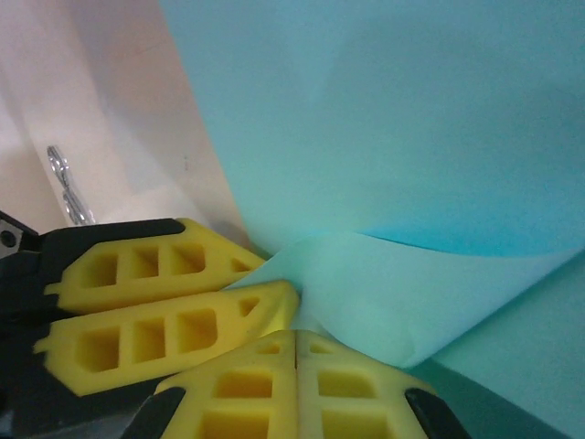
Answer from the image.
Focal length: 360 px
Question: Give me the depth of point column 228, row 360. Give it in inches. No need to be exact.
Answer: 3

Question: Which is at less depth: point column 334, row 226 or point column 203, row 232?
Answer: point column 334, row 226

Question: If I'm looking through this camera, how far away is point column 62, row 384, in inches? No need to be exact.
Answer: 3

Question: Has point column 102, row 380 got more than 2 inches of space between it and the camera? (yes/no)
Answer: Yes

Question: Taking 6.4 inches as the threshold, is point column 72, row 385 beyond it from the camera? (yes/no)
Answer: No

